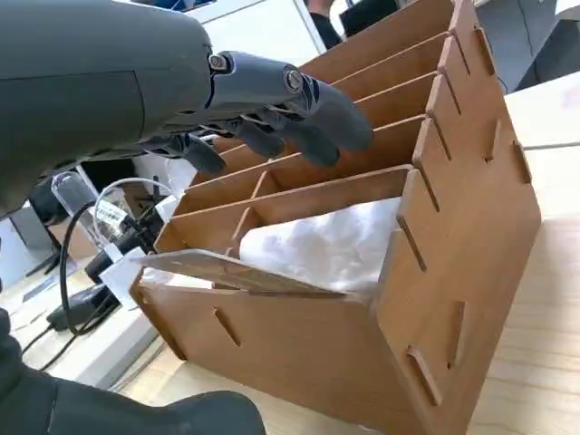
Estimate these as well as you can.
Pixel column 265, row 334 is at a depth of 16.6 cm.
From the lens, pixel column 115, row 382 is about 29.9 cm away.
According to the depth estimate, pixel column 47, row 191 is 103.4 cm from the camera.
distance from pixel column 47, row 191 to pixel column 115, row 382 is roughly 92.9 cm
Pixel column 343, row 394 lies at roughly 15.4 cm from the camera.
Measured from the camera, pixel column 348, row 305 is 11.9 cm away.
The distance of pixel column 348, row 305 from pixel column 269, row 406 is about 11.1 cm.
